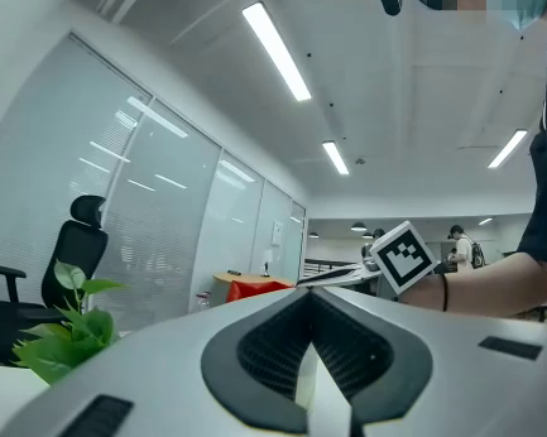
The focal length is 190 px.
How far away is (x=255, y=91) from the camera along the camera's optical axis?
110.73 inches

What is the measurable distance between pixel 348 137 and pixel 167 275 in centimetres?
403.6

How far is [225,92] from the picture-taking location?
2497 mm

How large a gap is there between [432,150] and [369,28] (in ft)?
10.778

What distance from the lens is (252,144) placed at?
3.092 m

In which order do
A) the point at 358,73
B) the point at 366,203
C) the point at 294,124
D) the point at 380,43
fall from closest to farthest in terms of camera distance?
the point at 380,43 < the point at 358,73 < the point at 294,124 < the point at 366,203

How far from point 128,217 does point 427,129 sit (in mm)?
4931

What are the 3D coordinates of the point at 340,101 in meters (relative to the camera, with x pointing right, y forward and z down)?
(1.135, 2.816, -2.051)

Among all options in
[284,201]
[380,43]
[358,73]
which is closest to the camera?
[380,43]

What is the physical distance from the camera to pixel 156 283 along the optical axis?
6.153 ft

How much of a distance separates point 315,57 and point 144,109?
7.584ft

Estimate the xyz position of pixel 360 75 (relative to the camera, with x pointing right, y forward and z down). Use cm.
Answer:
(126.9, 219.7, -216.9)

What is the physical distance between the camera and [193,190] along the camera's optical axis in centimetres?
223.4

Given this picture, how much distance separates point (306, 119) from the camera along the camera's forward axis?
328.7 cm

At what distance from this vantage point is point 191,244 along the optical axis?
7.320 feet

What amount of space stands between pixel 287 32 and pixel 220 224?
8.964ft

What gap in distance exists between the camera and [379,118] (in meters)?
2.931

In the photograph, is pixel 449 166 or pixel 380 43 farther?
pixel 449 166

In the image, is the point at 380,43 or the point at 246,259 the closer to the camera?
the point at 380,43

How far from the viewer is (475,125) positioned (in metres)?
2.215

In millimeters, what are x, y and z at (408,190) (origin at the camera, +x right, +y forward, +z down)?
(3700, 4399, -712)

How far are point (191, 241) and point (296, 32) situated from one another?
9.726ft

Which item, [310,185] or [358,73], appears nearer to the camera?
[358,73]
